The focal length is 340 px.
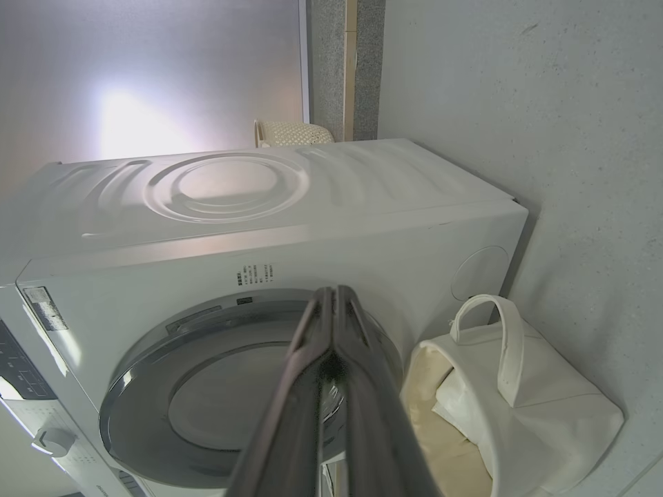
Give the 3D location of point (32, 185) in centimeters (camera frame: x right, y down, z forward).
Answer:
(-47.8, -10.1, 53.3)

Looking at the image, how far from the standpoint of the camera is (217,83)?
107.8 centimetres

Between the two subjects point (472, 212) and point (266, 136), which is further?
point (266, 136)

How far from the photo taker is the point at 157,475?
534 millimetres

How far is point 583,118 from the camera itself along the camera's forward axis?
0.425 metres

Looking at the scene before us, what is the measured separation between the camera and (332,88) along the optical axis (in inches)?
38.36

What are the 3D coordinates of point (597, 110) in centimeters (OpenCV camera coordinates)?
(32.9, -17.2, 40.7)

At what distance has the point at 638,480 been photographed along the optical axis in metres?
0.418

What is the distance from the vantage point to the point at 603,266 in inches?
16.99

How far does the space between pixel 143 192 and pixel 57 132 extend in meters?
0.787

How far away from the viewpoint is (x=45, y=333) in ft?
1.239

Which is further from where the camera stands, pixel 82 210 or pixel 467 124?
pixel 467 124

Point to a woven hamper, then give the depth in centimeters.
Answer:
[291, 132], 96.8 centimeters

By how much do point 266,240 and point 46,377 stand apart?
1.057 ft

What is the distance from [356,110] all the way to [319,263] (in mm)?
643

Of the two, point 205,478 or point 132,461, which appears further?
point 205,478

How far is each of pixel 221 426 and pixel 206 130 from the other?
0.921 metres

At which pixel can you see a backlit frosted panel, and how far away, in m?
(101, 83), 0.985 m

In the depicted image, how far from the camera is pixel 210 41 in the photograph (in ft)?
3.346
